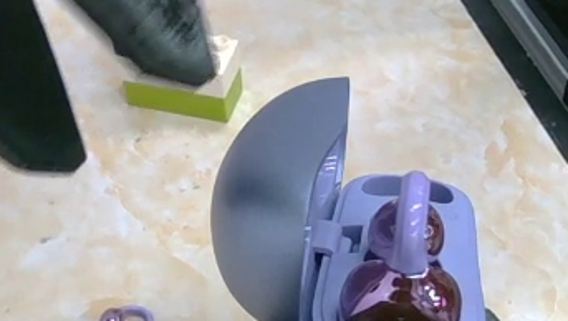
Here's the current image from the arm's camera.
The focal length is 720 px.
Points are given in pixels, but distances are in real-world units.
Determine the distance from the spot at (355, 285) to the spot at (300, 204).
1.7 cm.
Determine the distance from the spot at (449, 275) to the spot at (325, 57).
40.5 cm.
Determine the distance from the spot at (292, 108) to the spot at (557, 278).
28.7 cm.
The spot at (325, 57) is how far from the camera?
49.9 cm.
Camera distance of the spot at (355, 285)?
10.2 cm.
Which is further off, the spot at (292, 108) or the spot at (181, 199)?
The spot at (181, 199).
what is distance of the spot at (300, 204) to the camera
11.3 cm.
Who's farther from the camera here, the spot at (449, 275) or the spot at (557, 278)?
The spot at (557, 278).
